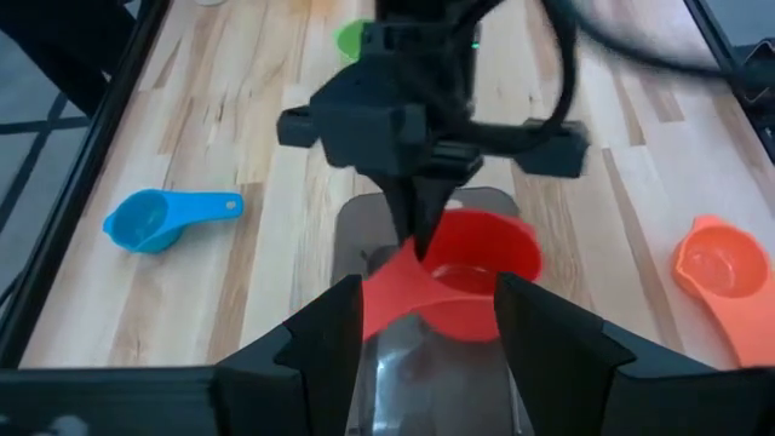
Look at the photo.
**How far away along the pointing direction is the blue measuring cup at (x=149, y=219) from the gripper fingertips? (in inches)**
11.9 inches

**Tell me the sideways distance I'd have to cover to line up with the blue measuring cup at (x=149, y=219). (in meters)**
0.274 meters left

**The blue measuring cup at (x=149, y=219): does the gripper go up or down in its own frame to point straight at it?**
down

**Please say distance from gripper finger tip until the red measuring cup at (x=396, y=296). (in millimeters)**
128 millimeters

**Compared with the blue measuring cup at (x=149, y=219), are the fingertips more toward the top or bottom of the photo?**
bottom

